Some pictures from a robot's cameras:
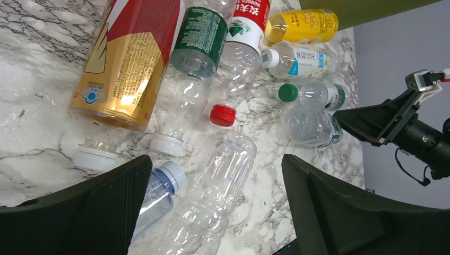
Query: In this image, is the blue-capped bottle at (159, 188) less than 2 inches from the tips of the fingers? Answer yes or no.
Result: No.
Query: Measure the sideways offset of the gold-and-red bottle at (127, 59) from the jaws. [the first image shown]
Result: 2.9 inches to the left.
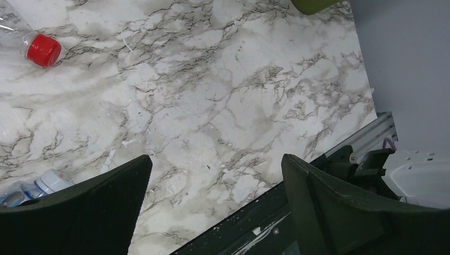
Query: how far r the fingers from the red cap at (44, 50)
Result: Approximately 8.9 inches.
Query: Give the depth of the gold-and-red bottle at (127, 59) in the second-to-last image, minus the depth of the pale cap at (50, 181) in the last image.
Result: -2.0 inches.
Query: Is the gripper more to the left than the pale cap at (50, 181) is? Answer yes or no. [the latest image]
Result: No.
